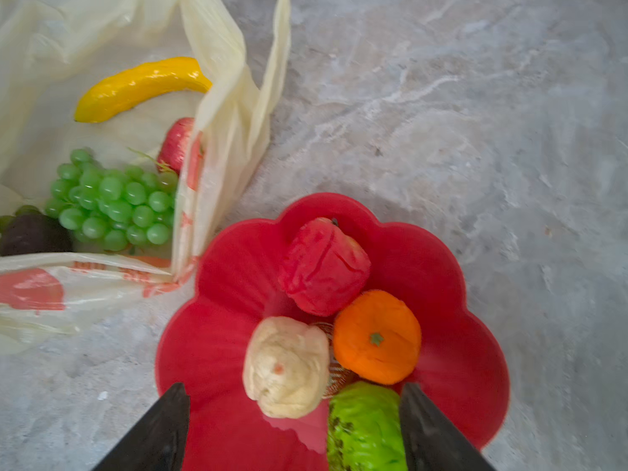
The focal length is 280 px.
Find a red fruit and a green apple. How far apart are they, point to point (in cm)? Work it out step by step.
Red fruit: pixel (323, 265), depth ≈ 21.0 cm
Green apple: pixel (365, 429), depth ≈ 18.0 cm
Gap in the image plane ≈ 9.7 cm
Depth gap = 21.0 − 18.0 = 3.0 cm
Distance = √(gap in the image plane² + depth gap²) = √(9.7² + 3.0²) = 10.2 cm
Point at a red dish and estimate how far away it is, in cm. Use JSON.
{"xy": [432, 273], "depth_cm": 23.5}
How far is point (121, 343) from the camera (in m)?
0.276
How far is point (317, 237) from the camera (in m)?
0.218
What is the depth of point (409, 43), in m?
0.338
